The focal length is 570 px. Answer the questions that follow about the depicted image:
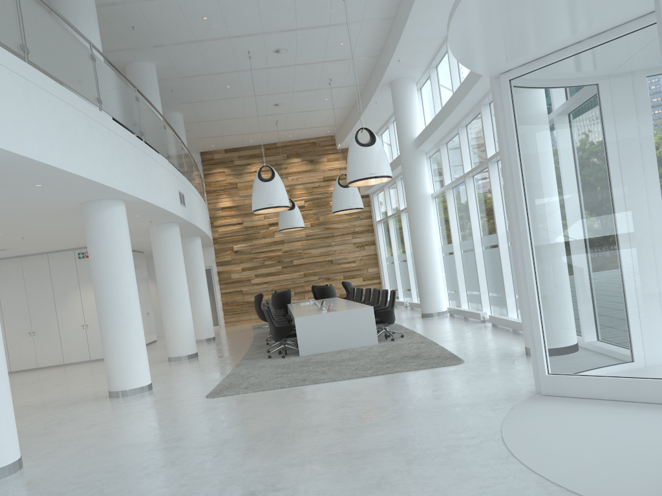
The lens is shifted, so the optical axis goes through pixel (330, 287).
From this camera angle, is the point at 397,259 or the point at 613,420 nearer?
the point at 613,420

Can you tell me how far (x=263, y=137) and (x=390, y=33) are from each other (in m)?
8.68

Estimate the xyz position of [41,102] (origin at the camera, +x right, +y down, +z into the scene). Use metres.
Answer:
(-3.24, -2.08, 6.42)

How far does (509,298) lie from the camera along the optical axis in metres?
10.9

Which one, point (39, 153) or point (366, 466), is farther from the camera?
point (39, 153)

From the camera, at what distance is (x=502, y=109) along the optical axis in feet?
18.2

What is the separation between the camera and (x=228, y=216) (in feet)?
71.3

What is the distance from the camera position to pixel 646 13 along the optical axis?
446 centimetres

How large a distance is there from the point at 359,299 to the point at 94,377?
663 centimetres

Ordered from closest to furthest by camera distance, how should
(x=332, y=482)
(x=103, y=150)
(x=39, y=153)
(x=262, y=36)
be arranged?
1. (x=332, y=482)
2. (x=39, y=153)
3. (x=103, y=150)
4. (x=262, y=36)

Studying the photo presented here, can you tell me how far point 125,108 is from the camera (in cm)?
937

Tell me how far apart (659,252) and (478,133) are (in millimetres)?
7506

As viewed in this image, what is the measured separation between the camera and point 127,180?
28.9 ft

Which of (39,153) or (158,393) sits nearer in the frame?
(39,153)

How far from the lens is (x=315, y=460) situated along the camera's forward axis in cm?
458

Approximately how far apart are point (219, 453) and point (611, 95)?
457 centimetres

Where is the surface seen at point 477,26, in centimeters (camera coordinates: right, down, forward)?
(109, -194, 426)

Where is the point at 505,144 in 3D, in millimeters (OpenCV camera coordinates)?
(1698, -1398, 5587)

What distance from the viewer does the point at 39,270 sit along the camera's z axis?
15359mm

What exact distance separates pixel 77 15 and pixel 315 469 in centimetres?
811

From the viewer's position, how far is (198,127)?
18.4 m

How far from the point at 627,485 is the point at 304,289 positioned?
18.9 m

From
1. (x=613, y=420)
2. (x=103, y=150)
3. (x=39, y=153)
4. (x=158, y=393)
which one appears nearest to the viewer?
(x=613, y=420)
